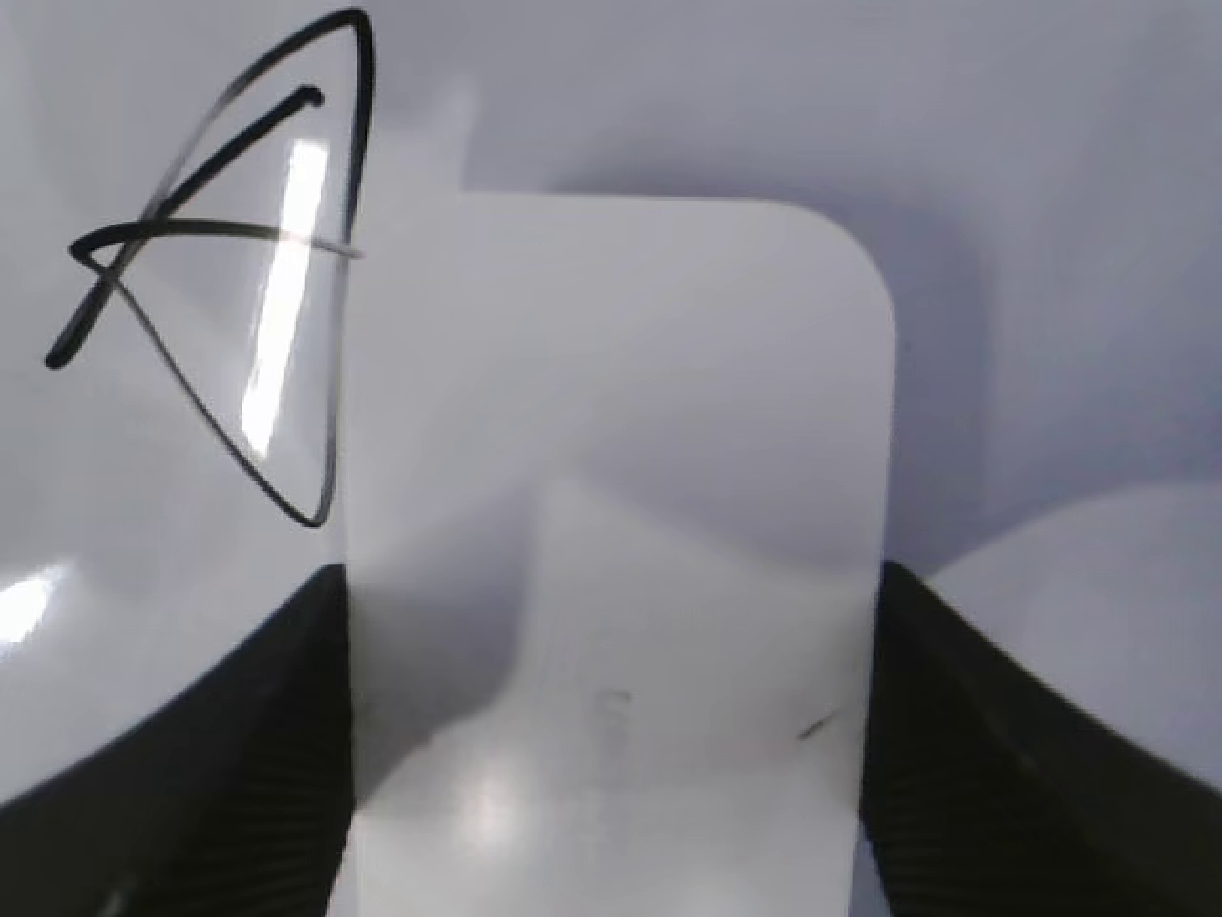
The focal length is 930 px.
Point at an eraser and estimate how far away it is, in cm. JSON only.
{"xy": [623, 556], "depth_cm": 11.1}
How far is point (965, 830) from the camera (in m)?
0.08
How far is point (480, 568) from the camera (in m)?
0.11
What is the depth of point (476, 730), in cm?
11.3
